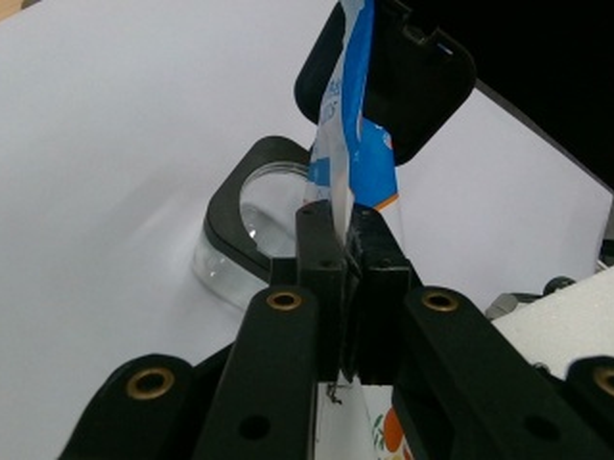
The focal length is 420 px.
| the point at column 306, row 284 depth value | 8.3 centimetres |
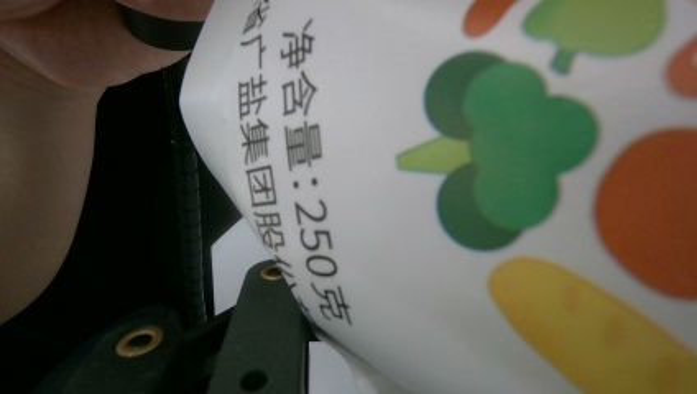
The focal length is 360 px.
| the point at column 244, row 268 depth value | 36.7 centimetres |
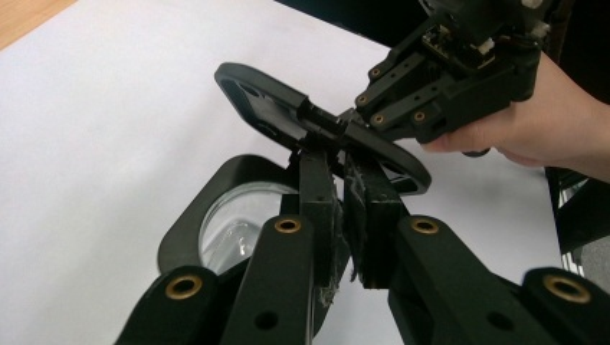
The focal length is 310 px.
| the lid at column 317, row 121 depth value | 10.8 centimetres |
